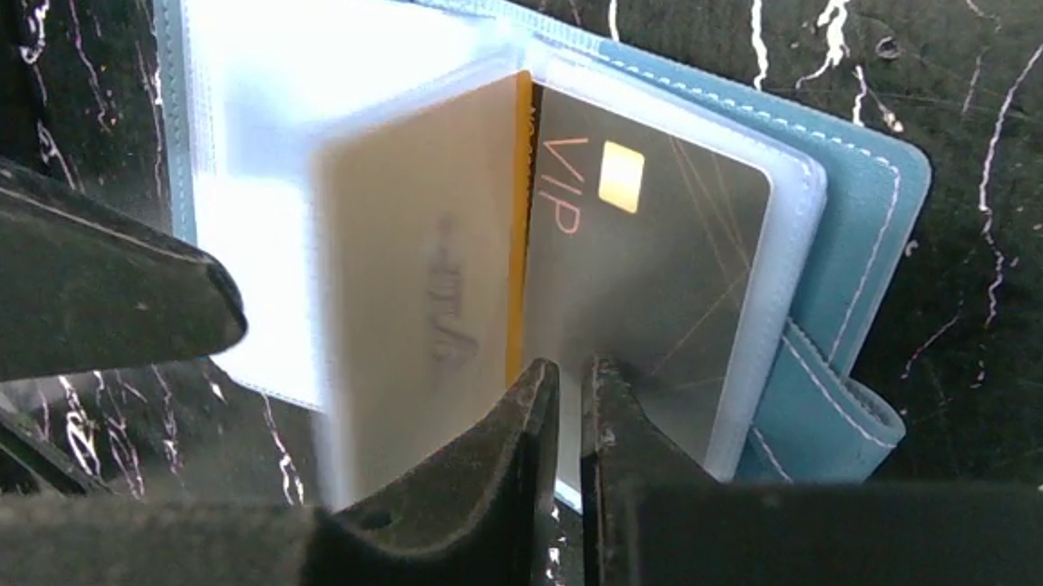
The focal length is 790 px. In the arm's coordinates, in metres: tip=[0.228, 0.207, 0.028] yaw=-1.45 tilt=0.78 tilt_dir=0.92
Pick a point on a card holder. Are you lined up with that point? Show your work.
Card holder: at (827, 431)
Going straight down, the gripper lands at: (613, 345)
Error right in the picture ~ 0.048 m
Error up in the picture ~ -0.001 m
Picture right, in the arm's axes = (cos(yaw), sin(yaw)) = (cos(-1.45), sin(-1.45)) = (0.121, -0.993)
Picture up, in the arm's axes = (-sin(yaw), cos(yaw)) = (0.993, 0.121)
Move = error right * picture right + error up * picture up = 0.048 * (0.121, -0.993) + (-0.001) * (0.993, 0.121) = (0.005, -0.048) m
Target = tip + move = (0.228, 0.207) + (0.005, -0.048) = (0.233, 0.159) m
Distance to move = sqrt(0.005**2 + (-0.048)**2) = 0.048 m
Lined up (within 0.02 m)? 0.048 >= 0.02, so no
